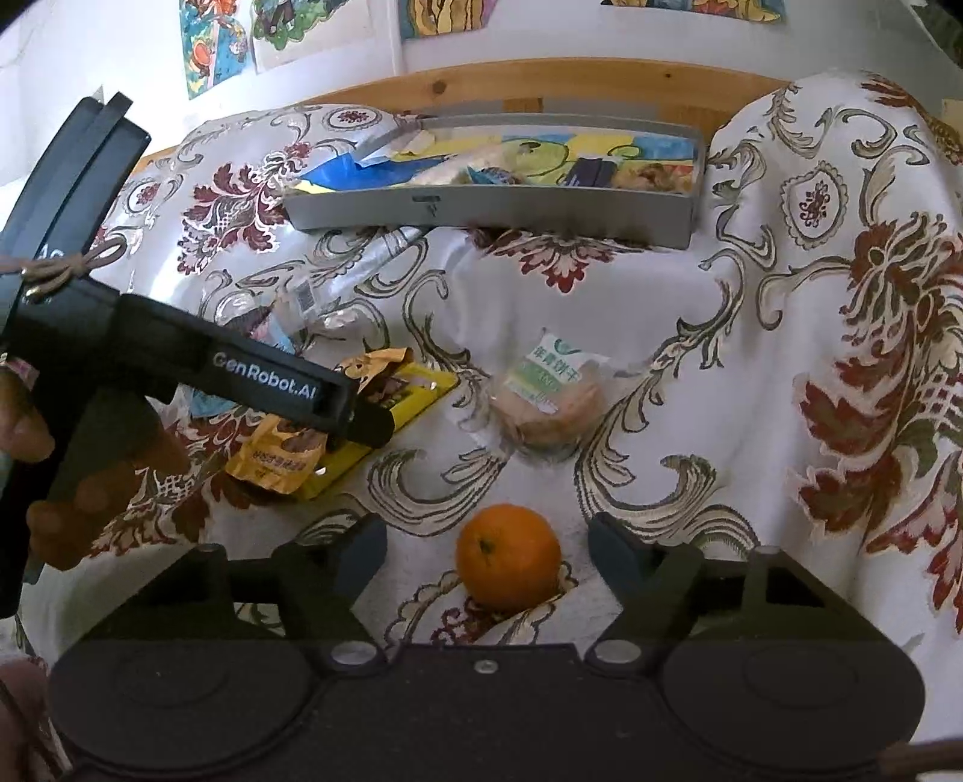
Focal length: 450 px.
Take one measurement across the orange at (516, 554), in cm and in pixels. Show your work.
Actual size ≈ 3.5 cm
Endpoints: (461, 582), (556, 535)
Apparent size = √((556 − 461)² + (582 − 535)²) = 106 px
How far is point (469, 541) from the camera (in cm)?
14.3
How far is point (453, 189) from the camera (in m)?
0.28
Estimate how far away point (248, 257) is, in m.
0.35
